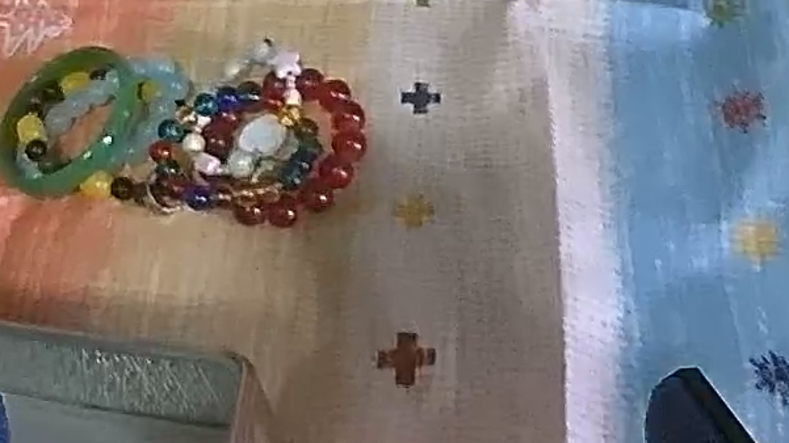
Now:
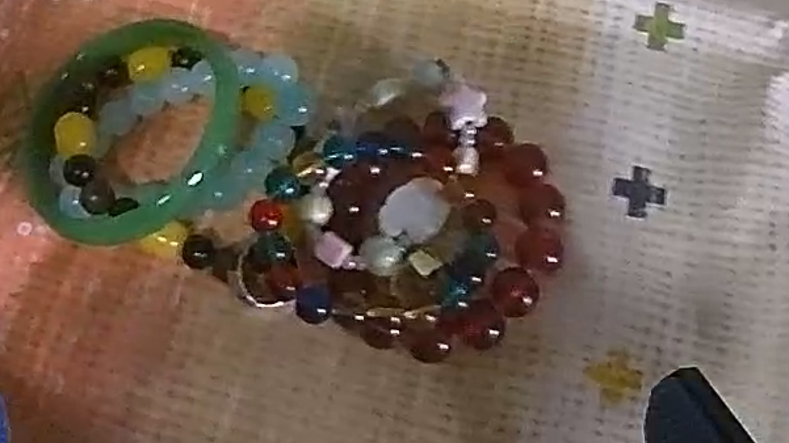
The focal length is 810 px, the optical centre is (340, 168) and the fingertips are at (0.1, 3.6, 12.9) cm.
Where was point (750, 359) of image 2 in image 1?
[514, 184]
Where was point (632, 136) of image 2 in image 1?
[411, 63]
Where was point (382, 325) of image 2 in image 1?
[245, 203]
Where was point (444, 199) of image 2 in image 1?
[280, 124]
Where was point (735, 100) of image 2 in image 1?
[485, 24]
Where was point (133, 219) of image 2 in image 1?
[73, 169]
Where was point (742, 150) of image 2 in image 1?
[491, 54]
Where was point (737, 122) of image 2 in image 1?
[487, 38]
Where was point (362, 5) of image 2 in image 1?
[214, 20]
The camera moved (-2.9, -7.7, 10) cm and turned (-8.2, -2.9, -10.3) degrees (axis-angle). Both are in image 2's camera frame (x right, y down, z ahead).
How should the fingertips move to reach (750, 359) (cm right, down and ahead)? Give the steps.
Match in image 1: (514, 184)
Lens distortion: too large to triangulate
Depth ≈ 20.0 cm
Right of the camera ≈ 11.4 cm
Down from the camera ≈ 5.3 cm
Offset = (right, down, depth) - fingertips = (11.4, 5.3, 20.0) - (0.1, 3.6, 12.9) = (11.3, 1.7, 7.1) cm
Would the fingertips close on that exact spot? no
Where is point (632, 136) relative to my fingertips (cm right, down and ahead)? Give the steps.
Match in image 1: (411, 63)
Lens distortion: small
Corrected for the turn = (411, 63) rotated by (8.2, 2.9, 10.3) degrees = (484, -40)
Shift in y = -40 - 136 = -176 px
Pixels from centre = -40 - 168 = -208 px
Depth = (focal length · move down - pixels from centre · move ahead) / shift = (810 · (-7.7) - (-208) · 10) / (-176) = (-6237 - (-2080)) / (-176) = -4157 / (-176) = 23.6 cm
Right of the camera ≈ 8.9 cm
Down from the camera ≈ -1.0 cm
Offset = (right, down, depth) - fingertips = (8.9, -1.0, 23.6) - (0.1, 3.6, 12.9) = (8.8, -4.6, 10.7) cm
Would the fingertips close on that exact spot? no
